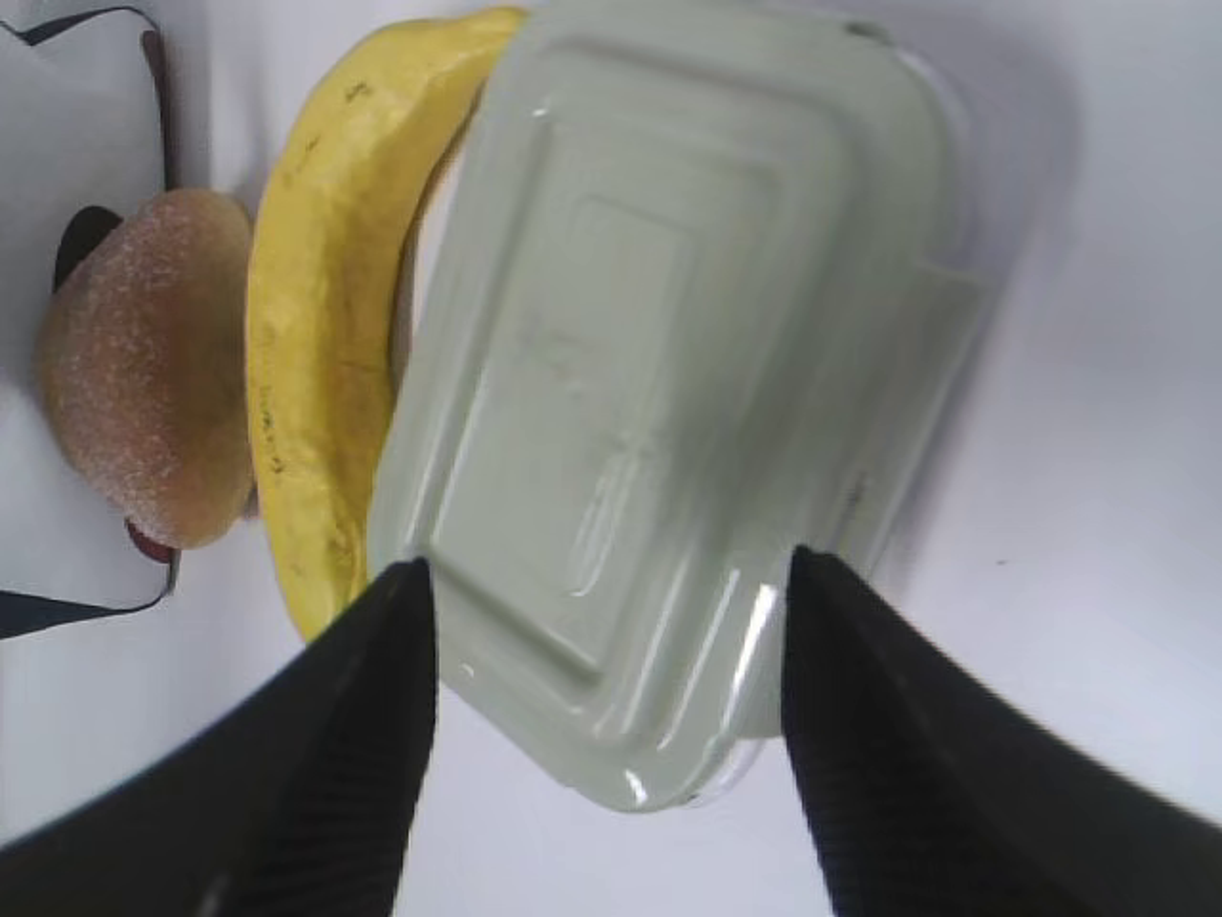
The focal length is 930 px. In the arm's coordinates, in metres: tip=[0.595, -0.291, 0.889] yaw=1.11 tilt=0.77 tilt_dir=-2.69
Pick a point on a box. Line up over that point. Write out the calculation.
Box: pixel (669, 383)
Where the gripper would land: (760, 577)
Error right in the image ≈ -0.016 m
Error up in the image ≈ 0.033 m
Image right, in the arm's axes = (cos(yaw), sin(yaw)) = (cos(1.11), sin(1.11)) = (0.445, 0.896)
Image up, in the arm's axes = (-sin(yaw), cos(yaw)) = (-0.896, 0.445)
Move = error right × image right + error up × image up = -0.016 × (0.445, 0.896) + 0.033 × (-0.896, 0.445) = (-0.037, 0.000) m
New position = tip + move = (0.595, -0.291) + (-0.037, 0.000) = (0.558, -0.291) m
Distance to move = √((-0.037)² + 0.000²) = 0.037 m
Lined up to begin with (within 0.02 m)? 0.037 ≥ 0.02, so no
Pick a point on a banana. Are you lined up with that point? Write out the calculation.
Banana: pixel (323, 344)
Where the gripper would land: (760, 577)
Error right in the image ≈ -0.152 m
Error up in the image ≈ 0.051 m
Image right, in the arm's axes = (cos(yaw), sin(yaw)) = (cos(1.11), sin(1.11)) = (0.445, 0.896)
Image up, in the arm's axes = (-sin(yaw), cos(yaw)) = (-0.896, 0.445)
Move = error right × image right + error up × image up = -0.152 × (0.445, 0.896) + 0.051 × (-0.896, 0.445) = (-0.113, -0.113) m
New position = tip + move = (0.595, -0.291) + (-0.113, -0.113) = (0.482, -0.404) m
Distance to move = √((-0.113)² + (-0.113)²) = 0.160 m
Lined up (within 0.02 m)? 0.160 ≥ 0.02, so no
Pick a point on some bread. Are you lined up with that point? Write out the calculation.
Bread: pixel (144, 363)
Where the gripper would land: (760, 577)
Error right in the image ≈ -0.207 m
Error up in the image ≈ 0.047 m
Image right, in the arm's axes = (cos(yaw), sin(yaw)) = (cos(1.11), sin(1.11)) = (0.445, 0.896)
Image up, in the arm's axes = (-sin(yaw), cos(yaw)) = (-0.896, 0.445)
Move = error right × image right + error up × image up = -0.207 × (0.445, 0.896) + 0.047 × (-0.896, 0.445) = (-0.134, -0.165) m
New position = tip + move = (0.595, -0.291) + (-0.134, -0.165) = (0.461, -0.456) m
Distance to move = √((-0.134)² + (-0.165)²) = 0.213 m
Lined up (within 0.02 m)? 0.213 ≥ 0.02, so no
